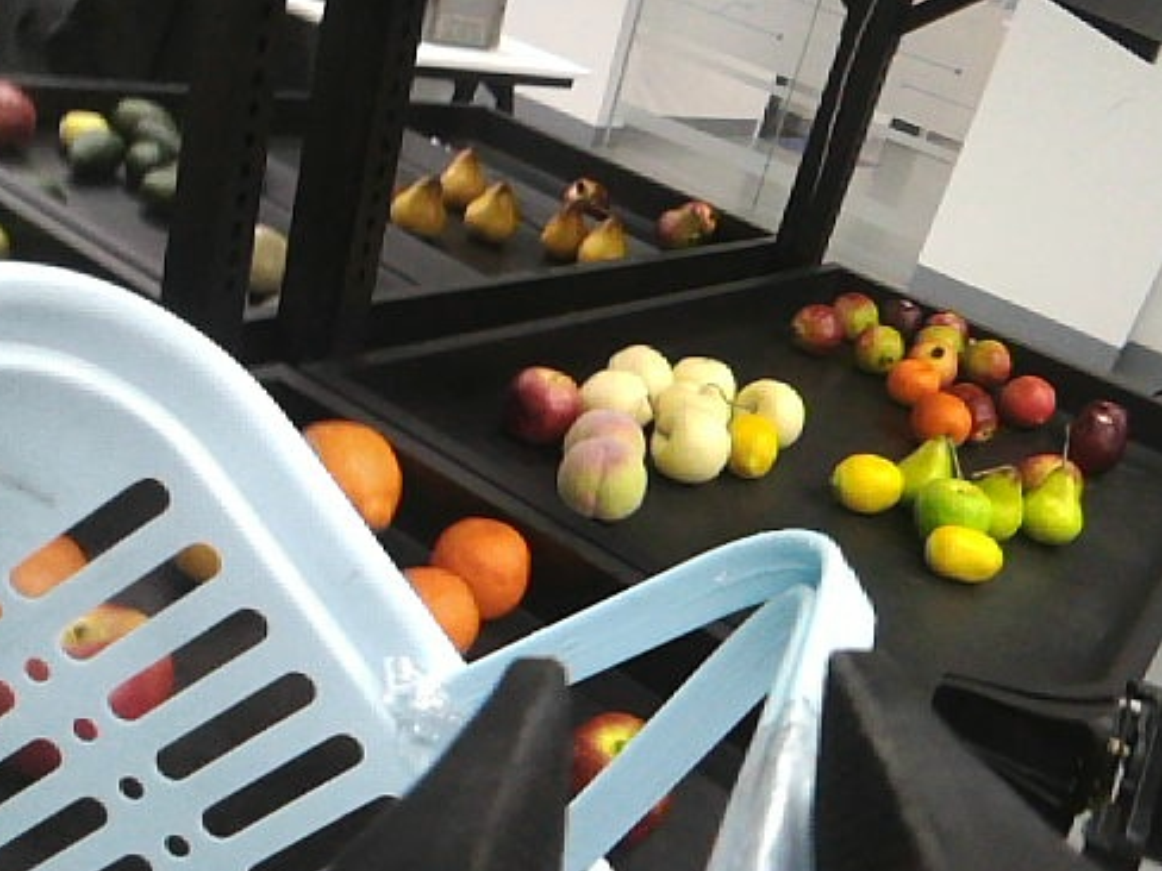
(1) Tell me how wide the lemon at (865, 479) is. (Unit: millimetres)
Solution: 77 mm
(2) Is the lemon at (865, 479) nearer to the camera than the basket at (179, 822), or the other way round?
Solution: The basket
